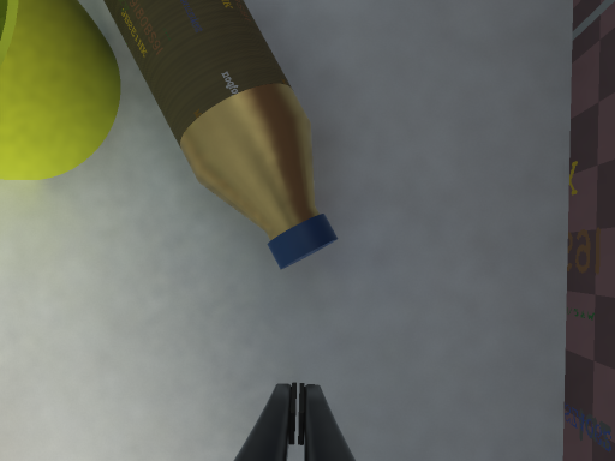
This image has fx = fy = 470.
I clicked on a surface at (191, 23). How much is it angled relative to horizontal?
7°

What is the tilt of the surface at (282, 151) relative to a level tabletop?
38°

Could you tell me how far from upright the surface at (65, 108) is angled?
3°

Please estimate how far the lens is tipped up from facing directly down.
5°

